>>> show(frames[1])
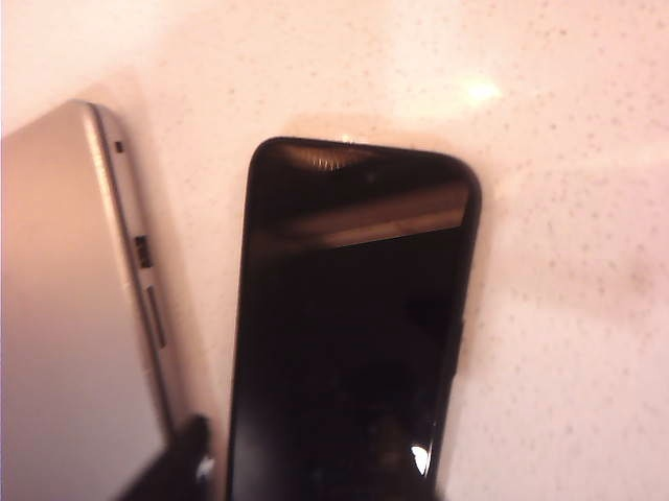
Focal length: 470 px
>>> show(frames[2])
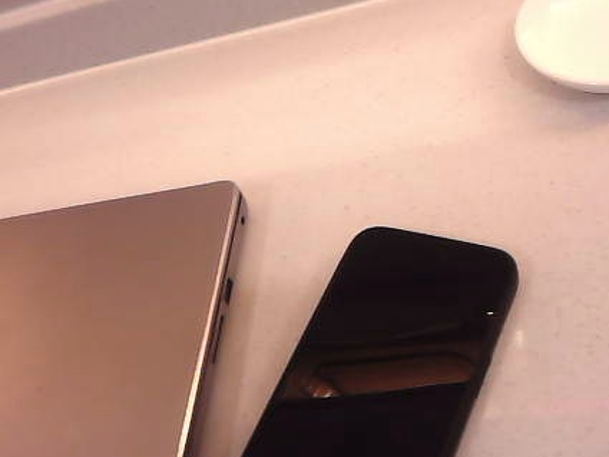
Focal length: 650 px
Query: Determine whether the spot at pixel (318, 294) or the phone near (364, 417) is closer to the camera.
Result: The phone near (364, 417).
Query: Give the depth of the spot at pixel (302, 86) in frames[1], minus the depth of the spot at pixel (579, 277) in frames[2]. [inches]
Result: -4.2 inches.
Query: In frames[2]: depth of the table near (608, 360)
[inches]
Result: About 9.6 inches.
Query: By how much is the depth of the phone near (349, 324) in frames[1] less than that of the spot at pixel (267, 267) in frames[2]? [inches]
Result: 7.1 inches.
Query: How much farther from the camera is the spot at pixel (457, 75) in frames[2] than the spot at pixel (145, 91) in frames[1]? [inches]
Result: 6.8 inches.
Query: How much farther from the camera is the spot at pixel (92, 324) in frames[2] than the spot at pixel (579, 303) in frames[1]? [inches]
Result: 7.5 inches.
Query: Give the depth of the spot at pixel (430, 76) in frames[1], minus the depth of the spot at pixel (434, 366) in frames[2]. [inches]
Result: -4.5 inches.
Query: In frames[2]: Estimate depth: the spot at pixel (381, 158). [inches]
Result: About 13.9 inches.
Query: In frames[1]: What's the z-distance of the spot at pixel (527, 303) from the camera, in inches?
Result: About 5.5 inches.
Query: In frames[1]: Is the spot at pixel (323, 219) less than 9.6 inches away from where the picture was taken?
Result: Yes.
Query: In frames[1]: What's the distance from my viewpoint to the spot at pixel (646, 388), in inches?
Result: About 5.0 inches.
